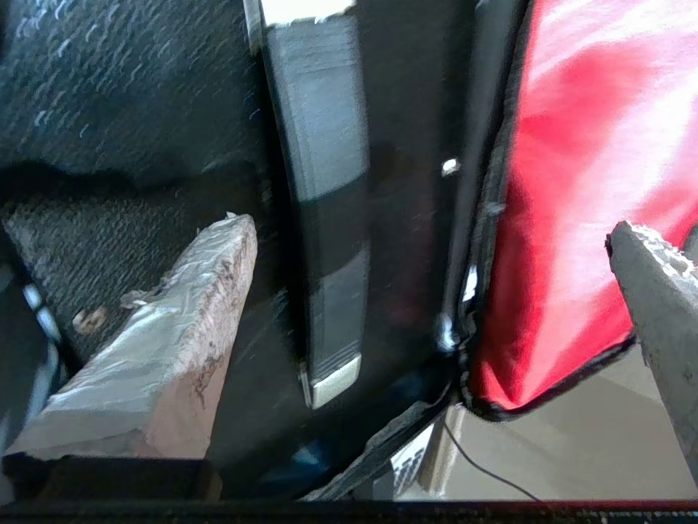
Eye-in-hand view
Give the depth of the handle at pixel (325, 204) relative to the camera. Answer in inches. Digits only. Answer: 6
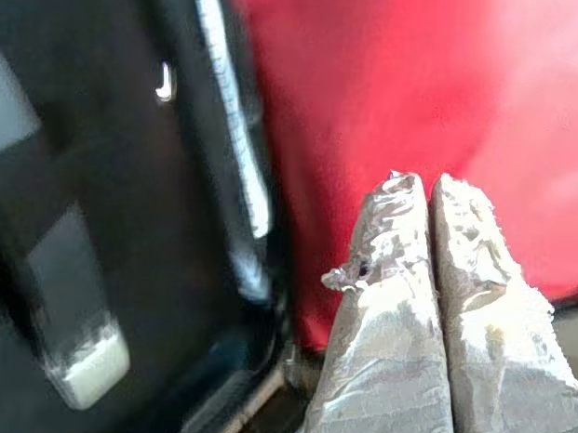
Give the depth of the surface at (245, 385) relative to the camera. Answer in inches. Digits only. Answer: 12
